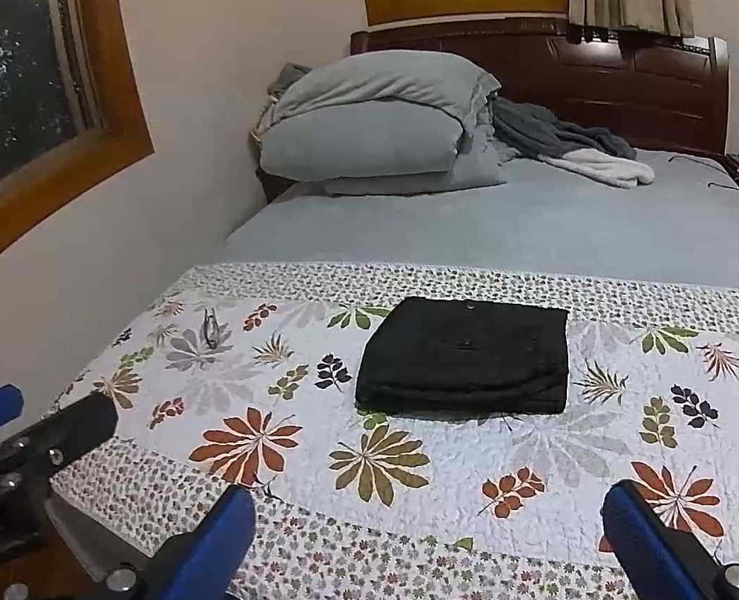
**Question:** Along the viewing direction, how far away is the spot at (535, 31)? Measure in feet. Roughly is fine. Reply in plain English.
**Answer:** The camera sees the spot at (535, 31) at a depth of 5 feet.

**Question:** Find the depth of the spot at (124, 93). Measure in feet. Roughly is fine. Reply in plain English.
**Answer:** Along the camera's viewing axis, the spot at (124, 93) is 5 feet out.

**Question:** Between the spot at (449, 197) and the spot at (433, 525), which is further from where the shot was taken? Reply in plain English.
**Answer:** As for the spot at (433, 525) and the spot at (449, 197), the farther away is the spot at (449, 197).

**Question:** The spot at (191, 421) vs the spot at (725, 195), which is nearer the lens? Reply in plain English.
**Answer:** Of the spot at (191, 421) and the spot at (725, 195), nearest the camera position is the spot at (191, 421).

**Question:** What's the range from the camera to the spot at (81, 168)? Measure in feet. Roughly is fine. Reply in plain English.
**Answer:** From the lens, the spot at (81, 168) is about 4 feet away.

